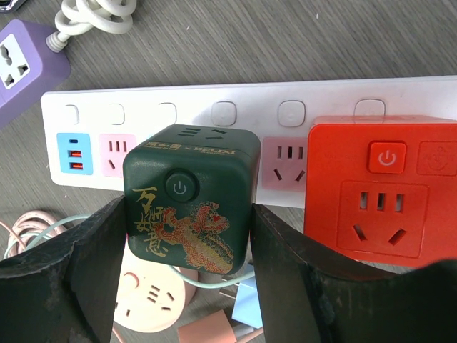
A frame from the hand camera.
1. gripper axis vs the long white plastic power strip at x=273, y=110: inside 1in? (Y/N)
N
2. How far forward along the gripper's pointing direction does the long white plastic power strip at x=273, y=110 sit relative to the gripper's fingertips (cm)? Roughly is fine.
Approximately 7cm.
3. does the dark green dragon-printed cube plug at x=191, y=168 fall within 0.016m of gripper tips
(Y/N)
N
